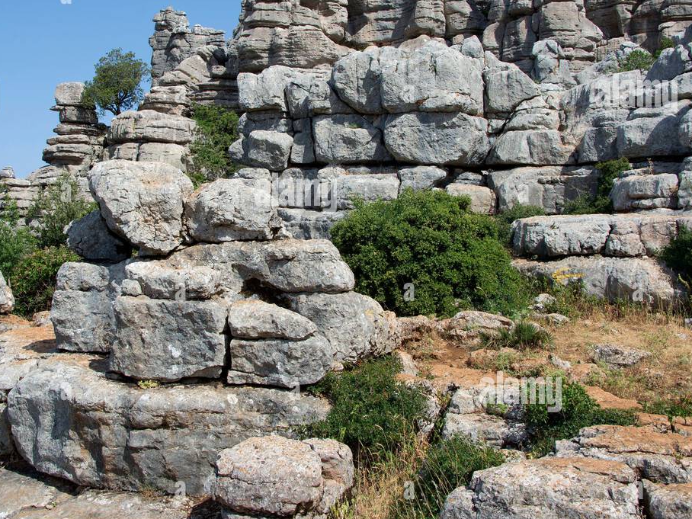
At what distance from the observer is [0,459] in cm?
743

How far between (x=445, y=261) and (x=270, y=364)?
6.00 m

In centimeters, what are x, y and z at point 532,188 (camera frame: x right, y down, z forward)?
(543, -209, 1979)

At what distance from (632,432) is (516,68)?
17.4m

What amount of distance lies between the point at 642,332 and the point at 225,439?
7.86 metres

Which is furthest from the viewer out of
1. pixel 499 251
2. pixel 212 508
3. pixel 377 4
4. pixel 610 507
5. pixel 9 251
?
pixel 377 4

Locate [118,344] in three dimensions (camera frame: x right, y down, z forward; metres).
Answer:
(-2.46, 0.91, 7.02)

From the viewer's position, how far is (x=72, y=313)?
8.27 m

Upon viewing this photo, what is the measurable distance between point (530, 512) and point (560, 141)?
17521mm

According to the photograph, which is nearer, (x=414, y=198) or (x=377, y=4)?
(x=414, y=198)

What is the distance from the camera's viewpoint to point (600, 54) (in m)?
35.3

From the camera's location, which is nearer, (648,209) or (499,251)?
(499,251)

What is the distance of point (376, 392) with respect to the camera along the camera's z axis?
7.30 meters

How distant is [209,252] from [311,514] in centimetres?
342

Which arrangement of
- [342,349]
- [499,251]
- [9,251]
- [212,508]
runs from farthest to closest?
[9,251], [499,251], [342,349], [212,508]

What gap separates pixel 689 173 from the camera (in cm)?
1627

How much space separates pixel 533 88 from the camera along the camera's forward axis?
69.6ft

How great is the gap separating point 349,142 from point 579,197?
23.6ft

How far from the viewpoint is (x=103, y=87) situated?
33824 millimetres

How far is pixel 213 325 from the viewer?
6.91 m

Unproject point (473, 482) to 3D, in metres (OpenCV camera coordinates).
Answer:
(0.92, 1.62, 4.99)

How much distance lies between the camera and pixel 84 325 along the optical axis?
27.2 ft
